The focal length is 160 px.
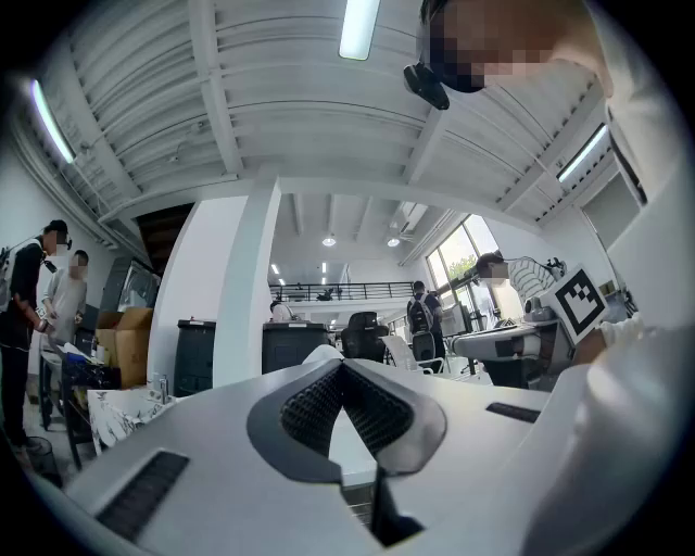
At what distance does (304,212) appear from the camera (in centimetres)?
703.0

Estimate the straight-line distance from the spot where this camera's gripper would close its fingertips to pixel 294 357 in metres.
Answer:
1.19

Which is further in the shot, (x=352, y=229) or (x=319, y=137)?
(x=352, y=229)

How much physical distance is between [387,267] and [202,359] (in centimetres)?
794.8

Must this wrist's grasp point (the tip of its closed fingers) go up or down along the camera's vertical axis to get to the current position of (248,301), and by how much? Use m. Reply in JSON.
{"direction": "down", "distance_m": 0.098}

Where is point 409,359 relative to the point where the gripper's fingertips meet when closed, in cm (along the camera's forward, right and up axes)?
(140.9, 64.8, -81.1)

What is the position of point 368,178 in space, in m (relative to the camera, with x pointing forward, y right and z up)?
(1.646, 0.247, 1.087)

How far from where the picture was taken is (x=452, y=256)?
20.662 feet

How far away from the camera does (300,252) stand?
25.570 ft

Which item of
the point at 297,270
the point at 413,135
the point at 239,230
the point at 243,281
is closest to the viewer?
the point at 243,281

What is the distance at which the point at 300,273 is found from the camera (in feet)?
25.31

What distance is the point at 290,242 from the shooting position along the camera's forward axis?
7818 millimetres

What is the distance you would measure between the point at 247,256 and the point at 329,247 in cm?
712.4

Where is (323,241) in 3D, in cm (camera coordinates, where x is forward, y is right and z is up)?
(798.1, -115.9, 174.0)

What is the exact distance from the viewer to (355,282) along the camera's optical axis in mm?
7698

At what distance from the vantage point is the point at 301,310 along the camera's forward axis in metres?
6.87

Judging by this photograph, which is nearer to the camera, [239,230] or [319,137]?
[239,230]

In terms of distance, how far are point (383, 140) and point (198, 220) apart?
7.294 feet

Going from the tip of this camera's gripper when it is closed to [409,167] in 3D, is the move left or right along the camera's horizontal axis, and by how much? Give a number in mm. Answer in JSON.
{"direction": "right", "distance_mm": 737}

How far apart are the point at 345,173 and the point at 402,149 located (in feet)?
2.32

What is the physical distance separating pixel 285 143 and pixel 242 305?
1.61 m

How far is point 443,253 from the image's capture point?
685.2cm

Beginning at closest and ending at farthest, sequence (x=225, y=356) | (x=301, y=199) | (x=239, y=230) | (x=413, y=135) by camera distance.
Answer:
1. (x=225, y=356)
2. (x=239, y=230)
3. (x=413, y=135)
4. (x=301, y=199)

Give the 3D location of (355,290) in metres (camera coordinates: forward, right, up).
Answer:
(7.612, 0.436, -0.660)

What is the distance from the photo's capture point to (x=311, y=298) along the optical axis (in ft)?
25.27

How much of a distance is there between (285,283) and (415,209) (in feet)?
22.02
